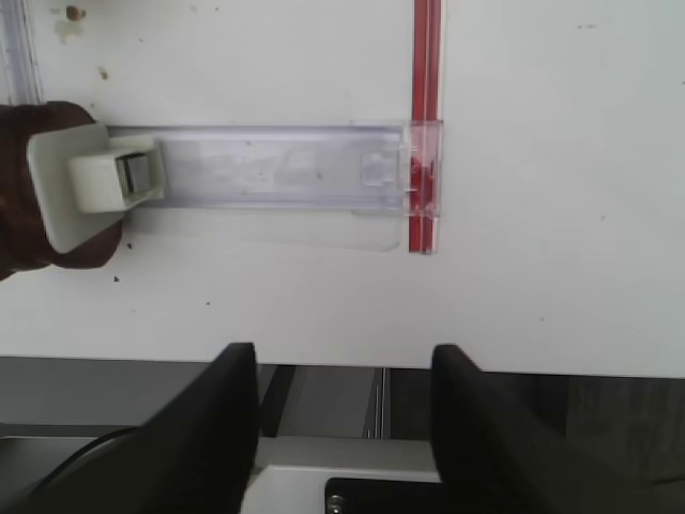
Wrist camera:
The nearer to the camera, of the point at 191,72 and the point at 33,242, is the point at 33,242.
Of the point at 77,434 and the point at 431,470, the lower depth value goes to the point at 431,470.
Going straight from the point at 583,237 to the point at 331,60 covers 12.5 cm.
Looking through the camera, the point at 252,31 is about 20.4 cm away.
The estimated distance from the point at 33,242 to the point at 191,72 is 8.7 cm.
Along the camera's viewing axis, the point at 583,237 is 21.7 cm out.
